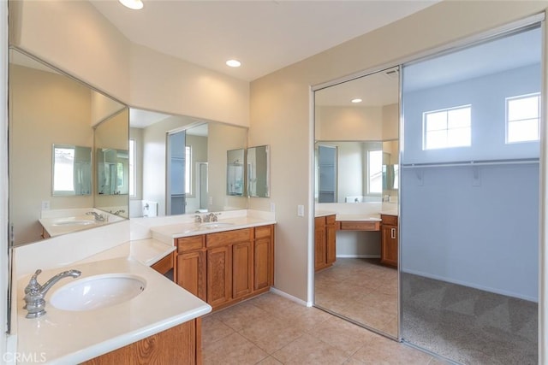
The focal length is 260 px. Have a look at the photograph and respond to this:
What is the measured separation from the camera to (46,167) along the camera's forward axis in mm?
1646

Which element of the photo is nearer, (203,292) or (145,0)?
(145,0)

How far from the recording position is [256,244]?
3.07 meters

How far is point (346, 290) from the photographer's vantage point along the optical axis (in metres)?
3.01

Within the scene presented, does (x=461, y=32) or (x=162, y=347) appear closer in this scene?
(x=162, y=347)

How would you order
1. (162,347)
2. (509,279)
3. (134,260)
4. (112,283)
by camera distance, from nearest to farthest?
(162,347) → (112,283) → (134,260) → (509,279)

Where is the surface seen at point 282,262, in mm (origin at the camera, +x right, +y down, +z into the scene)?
(99, 984, 3182)

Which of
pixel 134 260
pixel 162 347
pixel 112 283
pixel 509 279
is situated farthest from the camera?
pixel 509 279

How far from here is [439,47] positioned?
2.00m

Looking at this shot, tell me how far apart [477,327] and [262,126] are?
3.08 m

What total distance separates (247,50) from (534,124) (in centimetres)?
264

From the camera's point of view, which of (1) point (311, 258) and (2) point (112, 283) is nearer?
(2) point (112, 283)

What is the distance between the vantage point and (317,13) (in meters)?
2.12

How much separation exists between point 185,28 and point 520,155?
10.7 ft

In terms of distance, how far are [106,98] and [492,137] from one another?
12.1ft

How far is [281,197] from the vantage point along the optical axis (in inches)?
126

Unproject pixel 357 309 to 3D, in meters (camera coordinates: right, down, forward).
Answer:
(0.88, 1.33, 2.74)

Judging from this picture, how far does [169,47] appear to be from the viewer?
262cm

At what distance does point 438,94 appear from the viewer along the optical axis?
110 inches

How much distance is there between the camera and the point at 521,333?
87.8 inches

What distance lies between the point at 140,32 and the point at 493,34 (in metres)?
2.78

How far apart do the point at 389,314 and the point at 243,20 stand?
3.06 m

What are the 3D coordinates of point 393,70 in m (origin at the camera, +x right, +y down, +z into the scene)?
(1.06, -1.00, 2.32)
